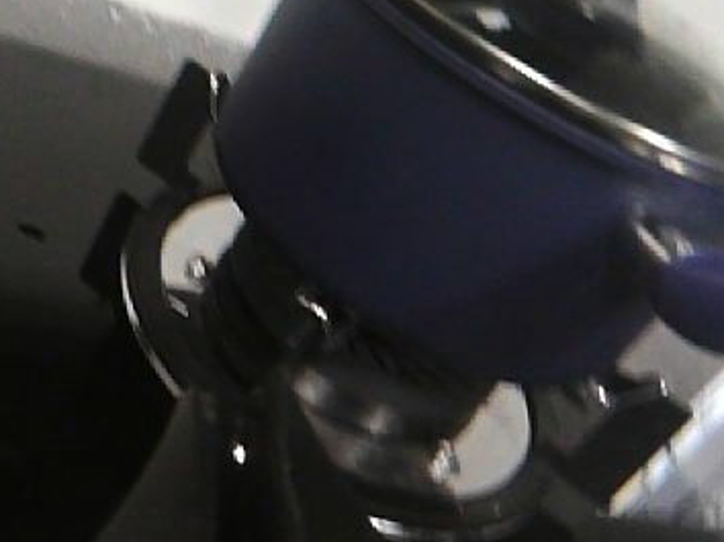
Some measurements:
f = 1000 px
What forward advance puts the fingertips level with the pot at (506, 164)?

Approximately 13.7 cm

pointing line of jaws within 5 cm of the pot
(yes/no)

No

